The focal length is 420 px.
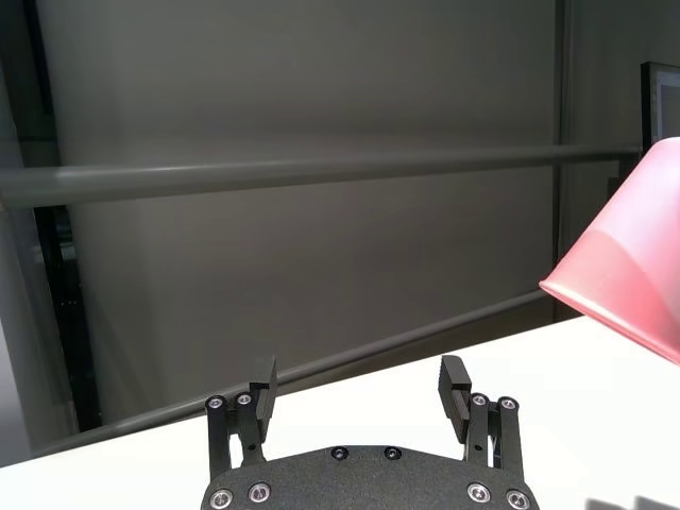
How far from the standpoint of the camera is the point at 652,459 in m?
0.29

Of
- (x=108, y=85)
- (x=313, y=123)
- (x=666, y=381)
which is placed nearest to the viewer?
(x=666, y=381)

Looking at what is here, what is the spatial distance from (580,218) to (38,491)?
61.12 inches

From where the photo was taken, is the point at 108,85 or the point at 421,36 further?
the point at 421,36

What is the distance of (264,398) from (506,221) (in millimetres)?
1226

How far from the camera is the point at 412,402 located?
0.39 metres

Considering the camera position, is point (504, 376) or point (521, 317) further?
point (521, 317)

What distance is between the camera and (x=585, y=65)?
1366 mm

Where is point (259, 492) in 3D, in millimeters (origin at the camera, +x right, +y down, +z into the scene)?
(-19, 59, 102)

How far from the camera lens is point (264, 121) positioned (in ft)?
2.73

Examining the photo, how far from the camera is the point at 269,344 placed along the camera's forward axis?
892mm

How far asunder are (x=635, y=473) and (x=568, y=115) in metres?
1.35

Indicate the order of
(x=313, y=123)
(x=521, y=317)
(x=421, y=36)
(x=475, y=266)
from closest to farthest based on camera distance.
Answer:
(x=313, y=123), (x=421, y=36), (x=475, y=266), (x=521, y=317)

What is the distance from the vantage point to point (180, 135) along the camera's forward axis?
0.75 metres

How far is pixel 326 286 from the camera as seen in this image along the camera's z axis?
94.7 cm

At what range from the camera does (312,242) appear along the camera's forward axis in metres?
0.91

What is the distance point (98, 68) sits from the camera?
0.68 m

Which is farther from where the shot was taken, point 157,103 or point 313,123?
point 313,123

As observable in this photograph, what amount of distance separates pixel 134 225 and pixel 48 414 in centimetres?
33.7

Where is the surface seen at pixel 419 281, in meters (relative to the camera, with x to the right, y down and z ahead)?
(0.216, 0.070, 1.091)

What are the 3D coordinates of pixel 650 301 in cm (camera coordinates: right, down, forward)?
(11.9, 1.8, 15.6)

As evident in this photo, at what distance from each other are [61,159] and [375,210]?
0.63m

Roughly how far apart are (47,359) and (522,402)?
58.5cm
